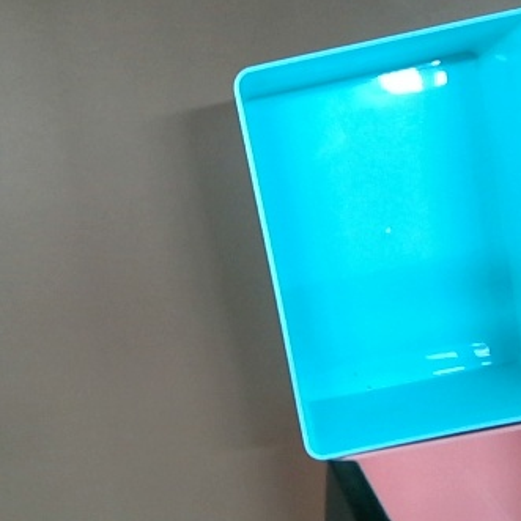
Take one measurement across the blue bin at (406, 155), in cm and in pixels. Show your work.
Physical size ≈ 32.1 cm
Opposite edges: (387, 37), (463, 430)
Apparent size = √((463 − 387)² + (430 − 37)²) = 400 px
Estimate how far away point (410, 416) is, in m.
0.528
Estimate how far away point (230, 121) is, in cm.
57.0
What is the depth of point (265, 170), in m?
0.572
